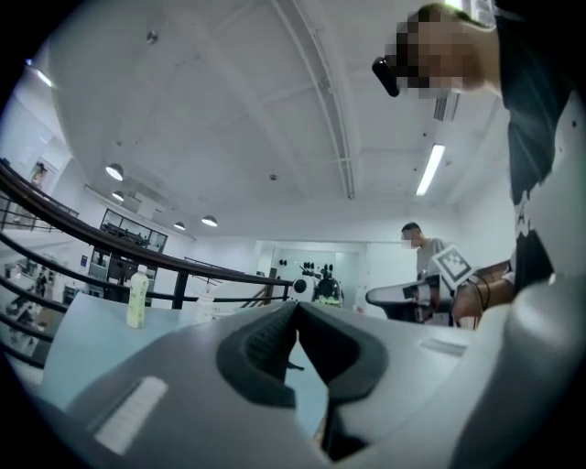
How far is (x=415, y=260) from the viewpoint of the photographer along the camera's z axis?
2813 millimetres

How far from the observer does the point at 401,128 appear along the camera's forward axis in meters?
1.685

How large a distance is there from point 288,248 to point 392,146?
16.923 feet

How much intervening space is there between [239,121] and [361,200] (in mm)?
3588

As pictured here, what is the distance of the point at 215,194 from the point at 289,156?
344.7cm

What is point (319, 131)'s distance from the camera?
227.4cm

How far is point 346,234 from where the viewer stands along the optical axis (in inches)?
140.71

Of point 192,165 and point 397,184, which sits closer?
point 397,184

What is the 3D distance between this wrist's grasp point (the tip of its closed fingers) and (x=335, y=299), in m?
1.749

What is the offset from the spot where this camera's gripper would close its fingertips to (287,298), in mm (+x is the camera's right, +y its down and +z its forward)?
(-148, 859, 1732)

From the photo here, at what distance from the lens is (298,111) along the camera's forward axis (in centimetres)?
194.1

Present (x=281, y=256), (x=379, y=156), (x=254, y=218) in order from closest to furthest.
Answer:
(x=379, y=156)
(x=254, y=218)
(x=281, y=256)

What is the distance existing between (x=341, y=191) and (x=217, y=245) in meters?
5.394

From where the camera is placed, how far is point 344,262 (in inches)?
209.48

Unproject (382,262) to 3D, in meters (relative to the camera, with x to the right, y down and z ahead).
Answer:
(2.115, 0.714, 3.077)

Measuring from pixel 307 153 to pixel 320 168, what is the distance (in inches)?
20.56

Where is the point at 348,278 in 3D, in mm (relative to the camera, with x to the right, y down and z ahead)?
(2005, 1768, 5065)

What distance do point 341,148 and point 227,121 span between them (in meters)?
2.400

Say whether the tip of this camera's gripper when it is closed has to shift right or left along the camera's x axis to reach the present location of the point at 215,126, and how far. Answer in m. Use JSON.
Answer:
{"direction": "left", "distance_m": 1.755}

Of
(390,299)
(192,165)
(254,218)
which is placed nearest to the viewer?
(390,299)

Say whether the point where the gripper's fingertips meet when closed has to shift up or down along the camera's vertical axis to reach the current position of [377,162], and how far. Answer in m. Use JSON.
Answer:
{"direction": "up", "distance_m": 1.592}

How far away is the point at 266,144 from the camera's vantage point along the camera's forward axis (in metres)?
2.704

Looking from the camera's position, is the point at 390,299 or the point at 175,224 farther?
the point at 175,224

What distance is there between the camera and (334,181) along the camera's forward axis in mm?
3559

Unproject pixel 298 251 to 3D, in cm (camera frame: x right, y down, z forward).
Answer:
(4.7, 78.9, 608.2)

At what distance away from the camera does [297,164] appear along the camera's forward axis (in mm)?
3194
